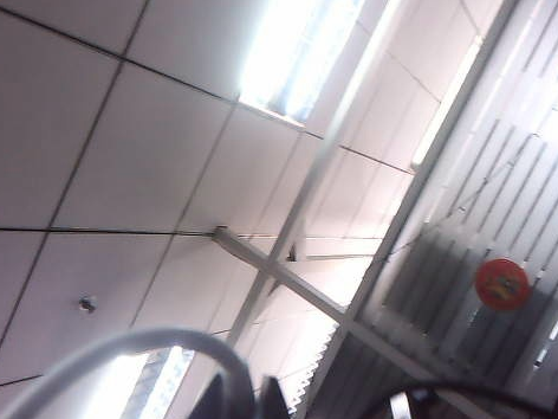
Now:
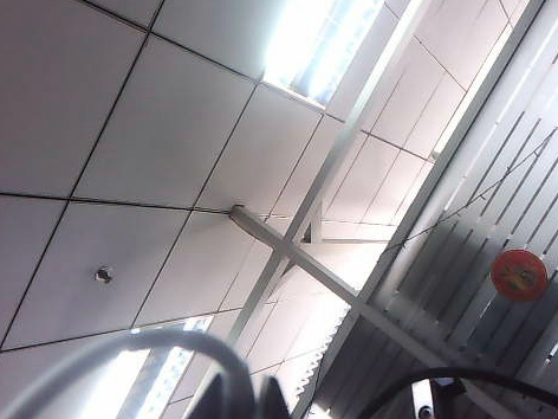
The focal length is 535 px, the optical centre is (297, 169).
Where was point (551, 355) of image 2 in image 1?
[539, 362]
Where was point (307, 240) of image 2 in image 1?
[292, 259]
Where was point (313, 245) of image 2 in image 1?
[298, 263]
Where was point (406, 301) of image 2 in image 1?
[392, 315]
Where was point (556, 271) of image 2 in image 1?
[537, 279]
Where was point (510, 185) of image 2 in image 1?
[488, 194]
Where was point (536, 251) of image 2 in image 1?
[517, 259]
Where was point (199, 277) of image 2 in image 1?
[184, 302]
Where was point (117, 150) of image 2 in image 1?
[96, 179]
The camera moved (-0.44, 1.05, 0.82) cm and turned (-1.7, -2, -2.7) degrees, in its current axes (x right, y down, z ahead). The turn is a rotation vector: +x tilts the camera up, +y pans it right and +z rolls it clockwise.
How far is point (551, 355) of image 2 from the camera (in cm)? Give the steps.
Same point in image 1: (539, 362)
Lens distortion: small
Corrected for the turn = (539, 362) rotated by (1.7, 2, 2.7) degrees = (550, 359)
Disparity in y = 359 - 355 = 4 px, too small to triangulate
Depth ≈ 164.8 cm
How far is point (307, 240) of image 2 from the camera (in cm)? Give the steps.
Same point in image 1: (292, 259)
Lens distortion: small
Corrected for the turn = (292, 259) rotated by (1.7, 2, 2.7) degrees = (307, 243)
Disparity in y = 243 - 240 = 3 px, too small to triangulate
Depth ≈ 223.8 cm
